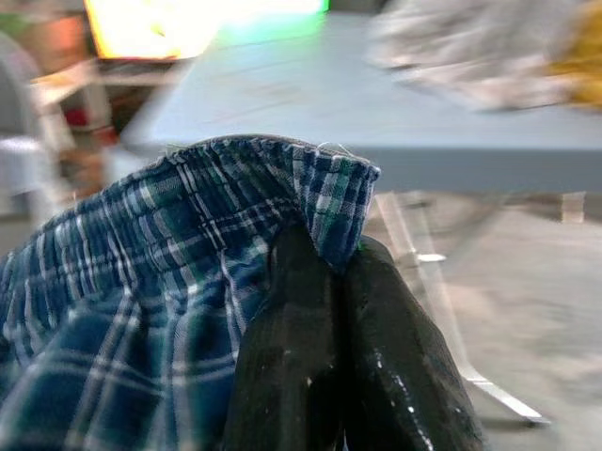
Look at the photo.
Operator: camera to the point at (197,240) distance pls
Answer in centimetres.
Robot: 11.0 centimetres.
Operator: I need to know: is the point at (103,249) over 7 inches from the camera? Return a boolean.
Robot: False
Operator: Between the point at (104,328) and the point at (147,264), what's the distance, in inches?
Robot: 0.8 inches.
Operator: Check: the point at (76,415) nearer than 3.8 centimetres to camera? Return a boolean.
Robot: False
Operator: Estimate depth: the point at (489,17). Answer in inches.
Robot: 15.5 inches.
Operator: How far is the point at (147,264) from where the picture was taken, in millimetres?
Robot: 113 millimetres.
